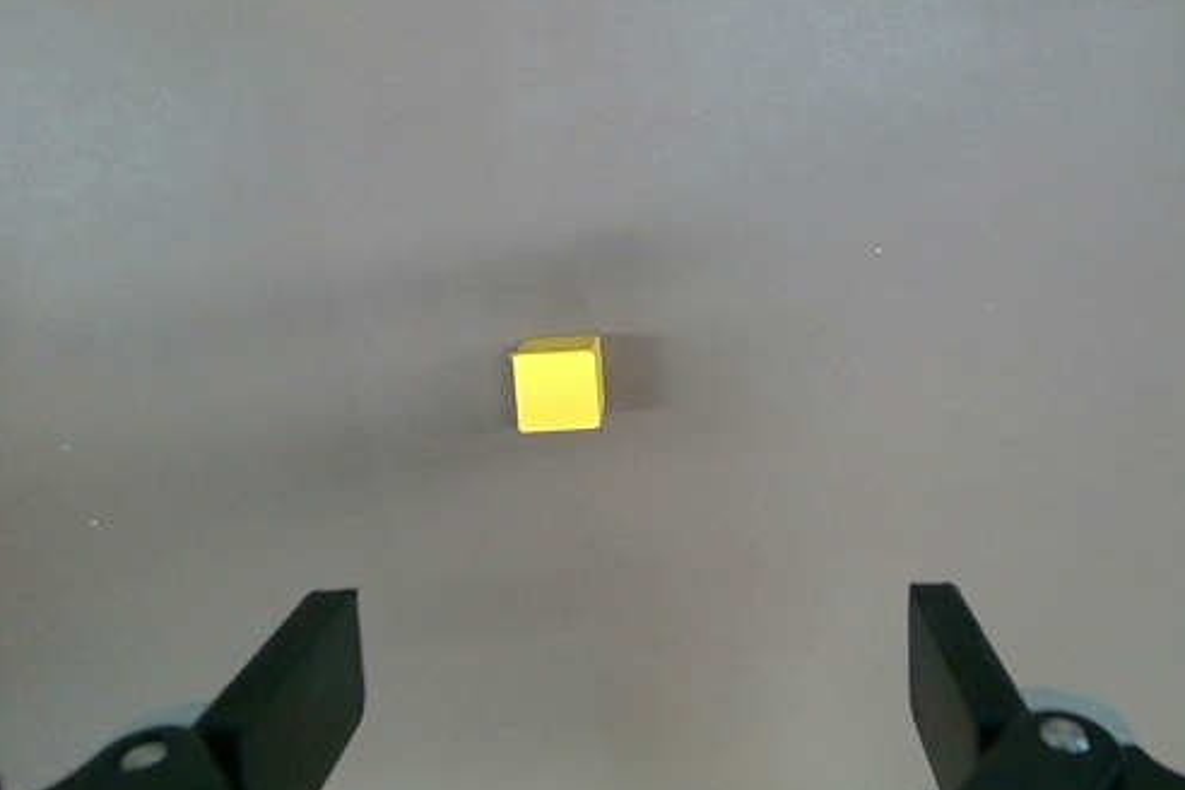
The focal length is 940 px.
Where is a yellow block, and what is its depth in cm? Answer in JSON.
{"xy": [559, 374], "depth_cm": 56.4}
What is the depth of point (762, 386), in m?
0.607
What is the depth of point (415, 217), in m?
0.594
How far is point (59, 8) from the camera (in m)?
0.577
